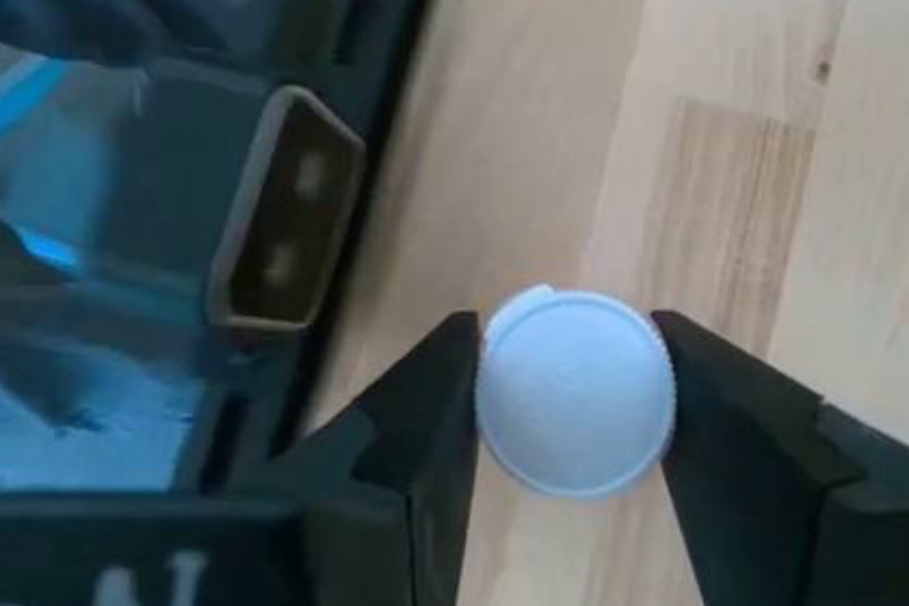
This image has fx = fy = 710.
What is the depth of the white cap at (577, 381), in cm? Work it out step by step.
Actual size ~ 2.6 cm
Opposite edges: (563, 494), (590, 292)
Size in the image = sqrt((590 - 563)**2 + (494 - 292)**2) = 204 px
Distance = focal length * actual size / size in the image = 710 * 2.6 / 204 = 9.0 cm
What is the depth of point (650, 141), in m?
0.172
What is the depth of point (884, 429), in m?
0.160
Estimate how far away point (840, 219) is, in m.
0.167
